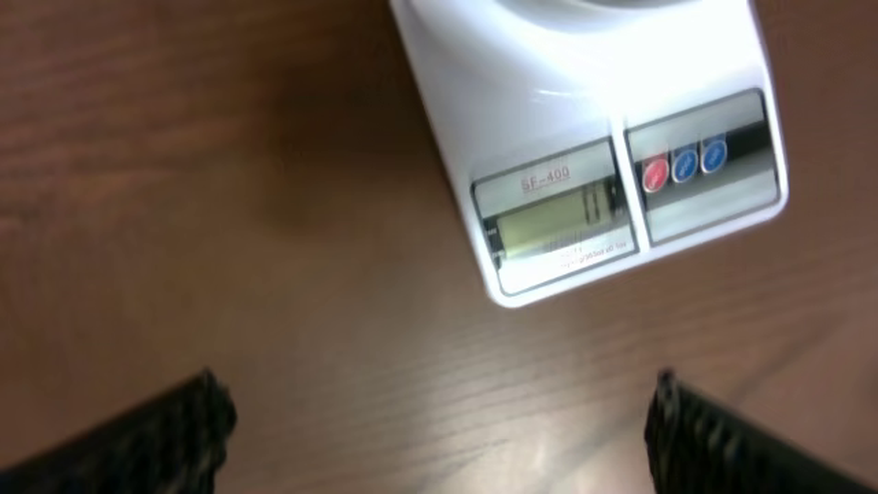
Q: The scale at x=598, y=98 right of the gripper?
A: yes
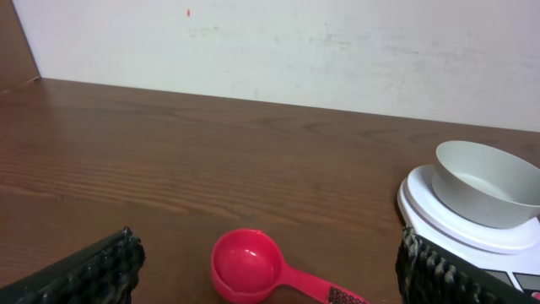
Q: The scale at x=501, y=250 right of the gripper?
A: yes
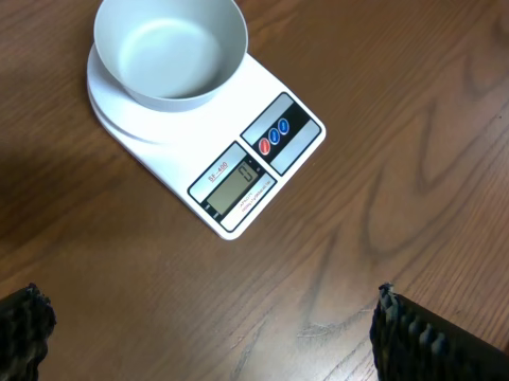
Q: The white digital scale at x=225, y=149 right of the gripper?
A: yes
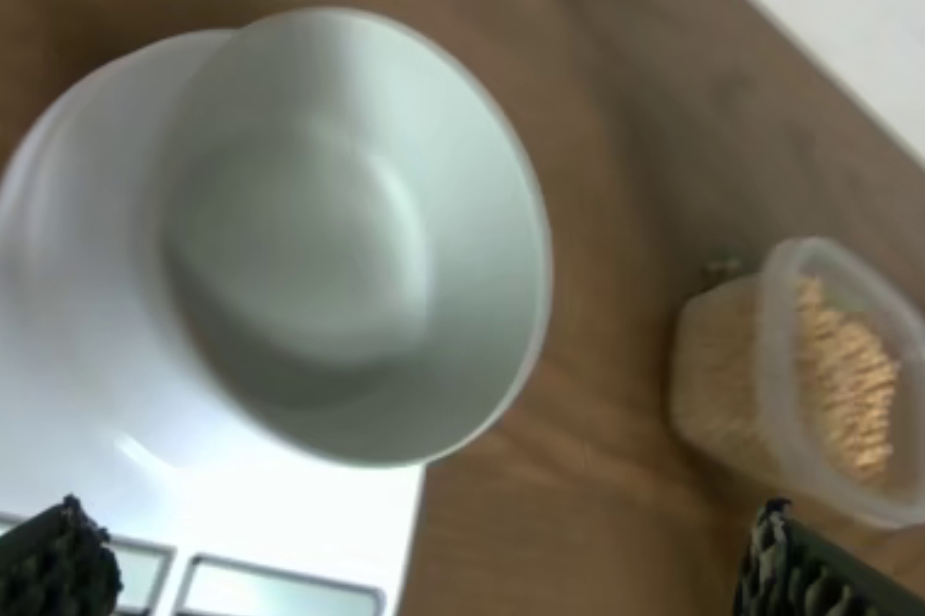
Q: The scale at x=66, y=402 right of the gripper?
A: no
